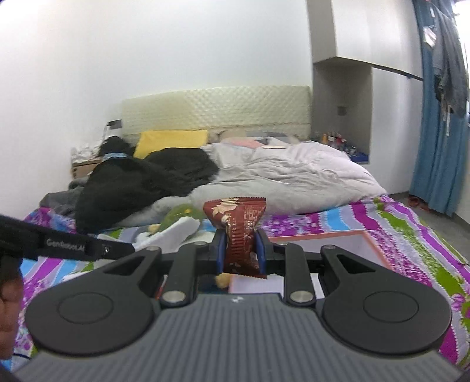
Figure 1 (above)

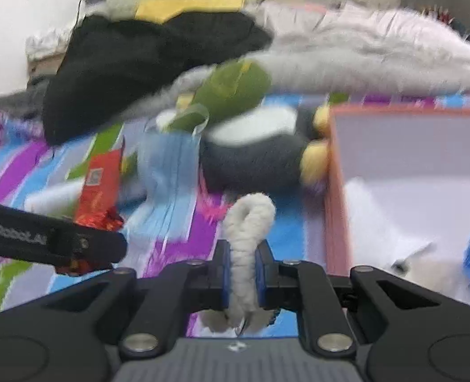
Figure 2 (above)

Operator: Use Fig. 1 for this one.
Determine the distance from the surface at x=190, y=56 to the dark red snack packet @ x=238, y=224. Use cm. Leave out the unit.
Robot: 208
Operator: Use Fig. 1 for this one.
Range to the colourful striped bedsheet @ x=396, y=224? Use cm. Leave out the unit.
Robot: 61
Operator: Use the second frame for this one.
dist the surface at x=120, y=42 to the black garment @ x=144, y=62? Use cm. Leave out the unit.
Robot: 10
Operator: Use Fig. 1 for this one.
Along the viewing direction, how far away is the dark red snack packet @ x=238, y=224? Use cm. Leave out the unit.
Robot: 14
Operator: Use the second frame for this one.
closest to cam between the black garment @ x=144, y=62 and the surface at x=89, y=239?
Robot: surface at x=89, y=239
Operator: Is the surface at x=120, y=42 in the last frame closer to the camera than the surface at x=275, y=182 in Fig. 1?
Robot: yes
